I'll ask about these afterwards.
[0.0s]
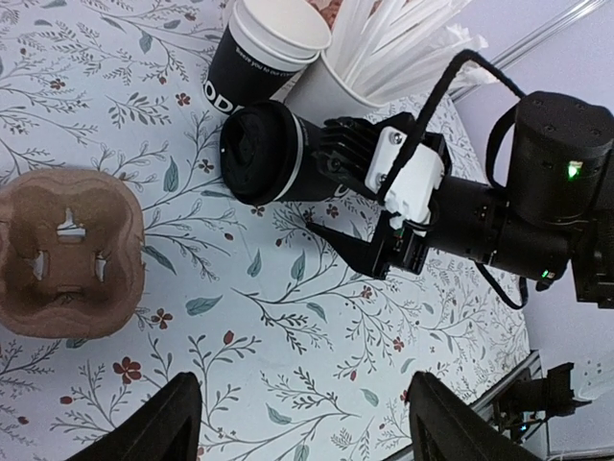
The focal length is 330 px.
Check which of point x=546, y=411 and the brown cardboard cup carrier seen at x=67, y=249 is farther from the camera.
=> point x=546, y=411
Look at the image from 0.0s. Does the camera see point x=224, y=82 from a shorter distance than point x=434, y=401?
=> No
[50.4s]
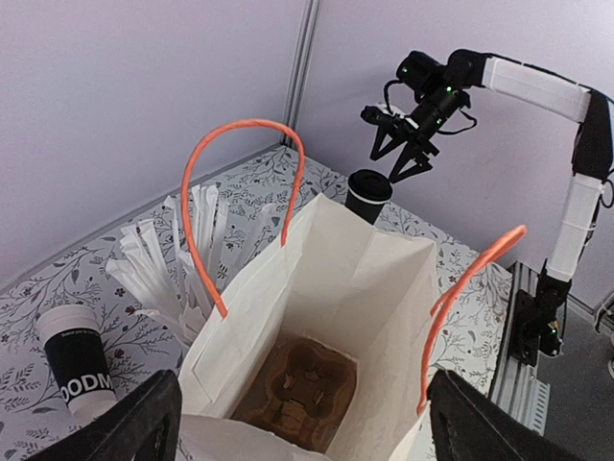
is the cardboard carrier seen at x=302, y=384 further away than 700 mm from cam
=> No
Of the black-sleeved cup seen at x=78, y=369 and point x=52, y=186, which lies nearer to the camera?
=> black-sleeved cup seen at x=78, y=369
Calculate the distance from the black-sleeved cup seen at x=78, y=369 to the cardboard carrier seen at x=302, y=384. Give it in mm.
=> 279
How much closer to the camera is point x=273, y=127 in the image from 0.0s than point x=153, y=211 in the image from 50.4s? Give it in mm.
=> 356
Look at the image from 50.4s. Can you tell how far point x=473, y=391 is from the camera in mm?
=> 73
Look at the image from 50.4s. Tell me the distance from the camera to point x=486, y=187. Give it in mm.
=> 695
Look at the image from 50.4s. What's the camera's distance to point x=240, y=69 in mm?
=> 658
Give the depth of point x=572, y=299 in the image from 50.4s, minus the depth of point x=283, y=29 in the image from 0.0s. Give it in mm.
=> 422
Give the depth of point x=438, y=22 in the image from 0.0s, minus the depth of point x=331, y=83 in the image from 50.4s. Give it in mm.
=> -570
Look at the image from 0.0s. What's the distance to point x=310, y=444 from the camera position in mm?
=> 240
